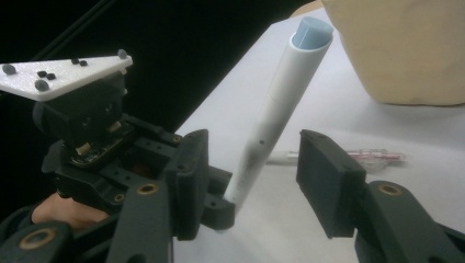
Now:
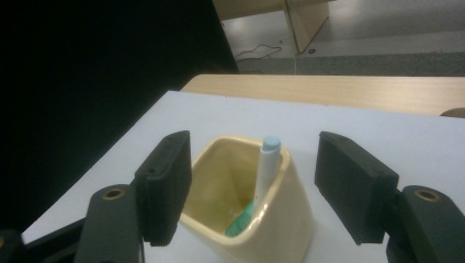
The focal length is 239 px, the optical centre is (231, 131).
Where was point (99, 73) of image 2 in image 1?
[201, 45]
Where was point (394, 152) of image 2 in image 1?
out of view
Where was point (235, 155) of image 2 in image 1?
out of view
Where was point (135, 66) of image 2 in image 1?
[230, 35]
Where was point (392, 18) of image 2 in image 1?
out of view
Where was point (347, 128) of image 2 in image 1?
out of view
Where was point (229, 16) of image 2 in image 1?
out of view
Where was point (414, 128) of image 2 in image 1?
out of view
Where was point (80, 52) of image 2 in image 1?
[185, 26]
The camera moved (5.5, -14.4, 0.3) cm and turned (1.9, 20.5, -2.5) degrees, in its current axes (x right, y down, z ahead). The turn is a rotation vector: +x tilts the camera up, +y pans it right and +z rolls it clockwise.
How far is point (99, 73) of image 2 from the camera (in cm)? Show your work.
Match in image 1: (201, 45)
Lens distortion: small
With the camera's turn undone = (201, 45) rotated by (-1.9, -20.5, 2.5) degrees = (111, 41)
Parallax in y = 41 - 73 = -32 px
Pixels from centre = 41 - 131 = -90 px
Depth = (focal length * move down - pixels from centre * move ahead) / parallax = (239 * (-14.4) - (-90) * 0.3) / (-32) = (-3441.6 - (-27)) / (-32) = -3414.6 / (-32) = 106.7 cm
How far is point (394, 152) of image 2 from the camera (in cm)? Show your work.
Match in image 1: out of view, so can't triangulate
Depth by eye: about 26.1 cm
